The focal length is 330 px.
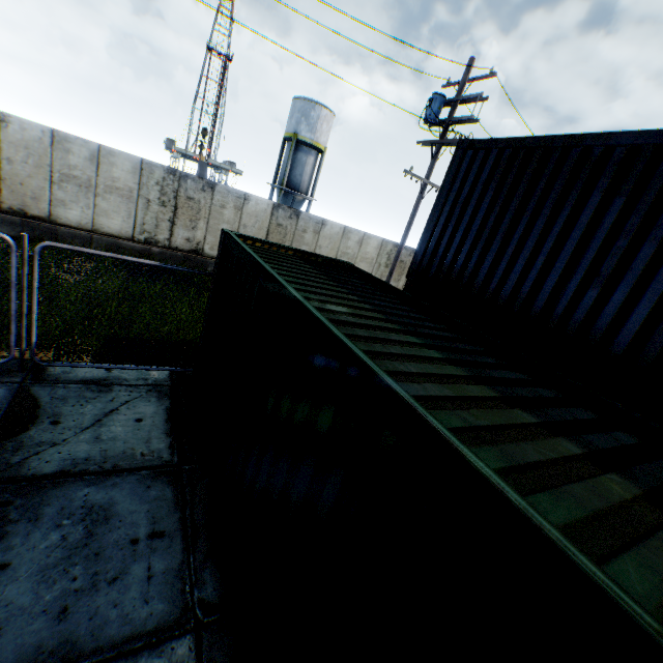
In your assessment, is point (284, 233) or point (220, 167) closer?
point (284, 233)

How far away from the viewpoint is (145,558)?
3.39 metres

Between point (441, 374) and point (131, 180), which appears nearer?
point (441, 374)

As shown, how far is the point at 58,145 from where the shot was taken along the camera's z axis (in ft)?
34.5

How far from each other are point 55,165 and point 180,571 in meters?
13.0

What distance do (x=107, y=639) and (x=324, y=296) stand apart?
3.58m

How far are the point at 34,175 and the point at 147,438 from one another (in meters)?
11.0

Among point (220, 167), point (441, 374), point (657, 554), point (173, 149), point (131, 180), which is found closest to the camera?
point (657, 554)

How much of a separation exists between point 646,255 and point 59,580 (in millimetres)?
7290

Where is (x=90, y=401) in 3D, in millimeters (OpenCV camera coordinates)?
(-3758, 1091, 5172)

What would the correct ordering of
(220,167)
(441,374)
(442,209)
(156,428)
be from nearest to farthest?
(441,374) < (156,428) < (442,209) < (220,167)

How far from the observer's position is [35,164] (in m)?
10.5

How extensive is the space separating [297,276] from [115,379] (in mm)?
4006

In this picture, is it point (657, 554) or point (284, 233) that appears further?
point (284, 233)

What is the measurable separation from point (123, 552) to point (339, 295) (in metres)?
3.54

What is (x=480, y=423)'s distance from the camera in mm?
1938

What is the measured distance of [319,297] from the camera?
11.8 ft

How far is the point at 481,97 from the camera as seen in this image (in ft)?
34.3

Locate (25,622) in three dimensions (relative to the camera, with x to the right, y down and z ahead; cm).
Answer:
(-249, 236, 270)

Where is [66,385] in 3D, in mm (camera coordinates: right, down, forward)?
(-4251, 874, 5324)

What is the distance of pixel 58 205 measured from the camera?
1112 cm

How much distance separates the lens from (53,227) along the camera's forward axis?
11273 millimetres

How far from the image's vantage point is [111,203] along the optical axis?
11719 mm
